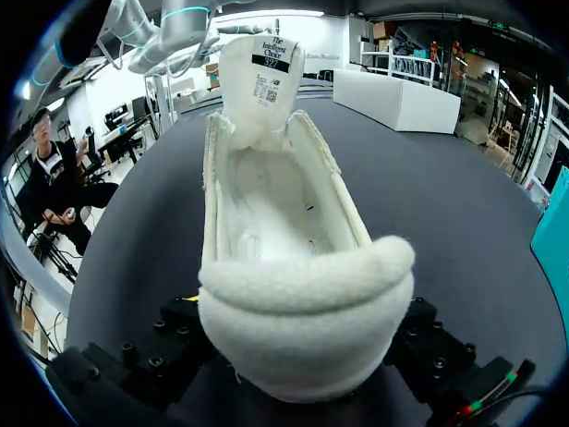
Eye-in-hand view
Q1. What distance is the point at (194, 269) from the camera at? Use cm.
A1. From the lens, the point at (194, 269) is about 16.4 cm away.

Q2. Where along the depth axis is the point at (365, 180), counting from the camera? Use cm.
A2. The point at (365, 180) is at a depth of 24.5 cm.

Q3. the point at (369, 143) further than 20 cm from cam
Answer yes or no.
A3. yes

